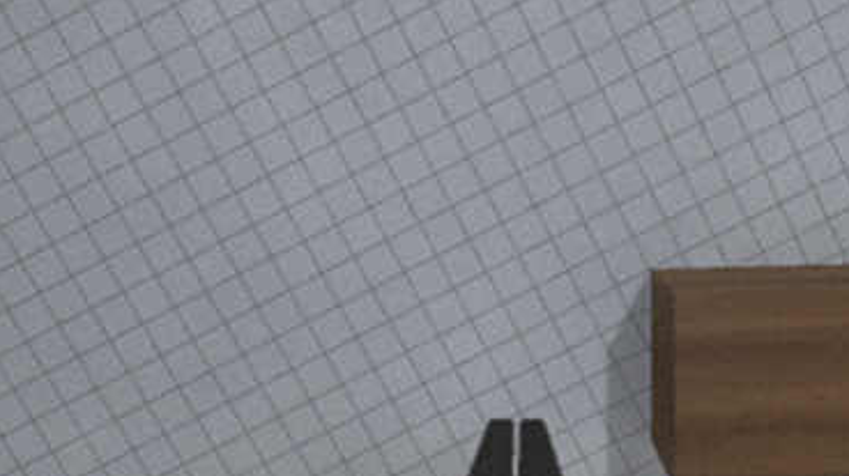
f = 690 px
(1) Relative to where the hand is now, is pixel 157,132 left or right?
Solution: left
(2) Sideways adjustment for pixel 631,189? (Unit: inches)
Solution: right by 1.0
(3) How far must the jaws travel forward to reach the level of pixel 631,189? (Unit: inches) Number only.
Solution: 1.9
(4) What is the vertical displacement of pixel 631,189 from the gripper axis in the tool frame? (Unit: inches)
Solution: up by 1.7
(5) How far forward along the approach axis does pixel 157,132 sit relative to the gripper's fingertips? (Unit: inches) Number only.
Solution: 1.9
